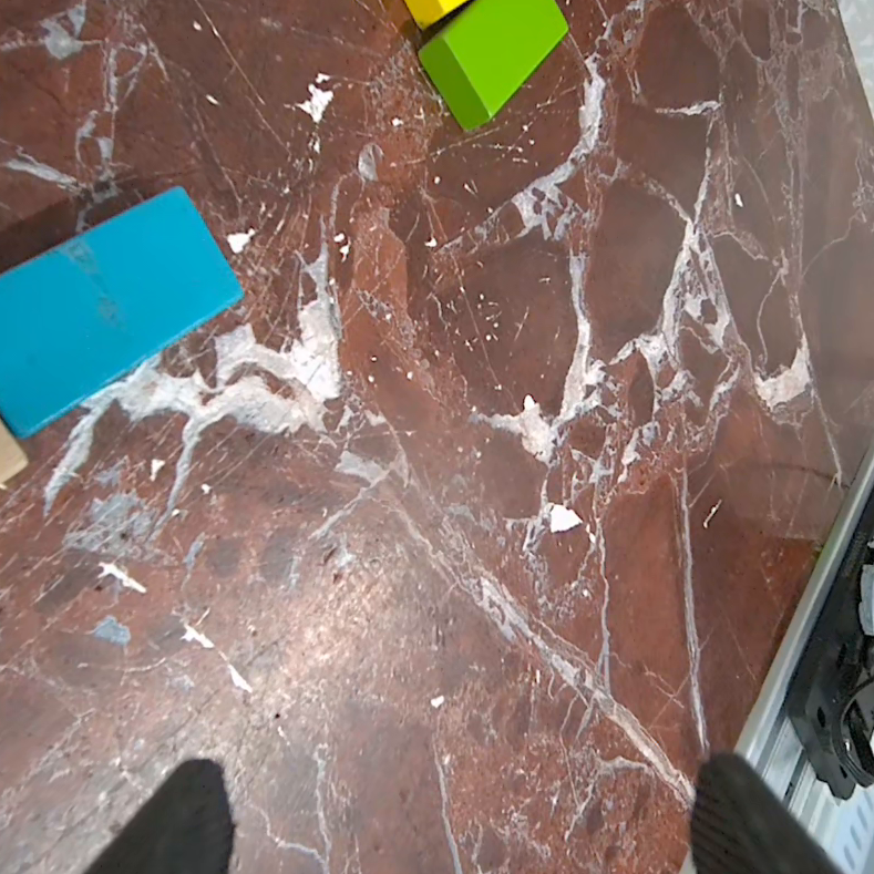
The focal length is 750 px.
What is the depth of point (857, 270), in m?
0.472
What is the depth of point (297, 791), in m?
0.202
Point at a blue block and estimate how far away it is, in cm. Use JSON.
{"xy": [57, 327], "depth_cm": 16.1}
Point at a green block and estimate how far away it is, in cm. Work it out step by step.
Position in the image: (484, 54)
Opposite edges: (462, 9), (530, 76)
Size in pixels = √((530 - 462)² + (76 - 9)²) = 95 px
True size ≈ 3.2 cm
Distance from the camera = focal length × true size / size in pixels = 750 × 3.2 / 95 = 25.3 cm
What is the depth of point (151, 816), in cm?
8.2
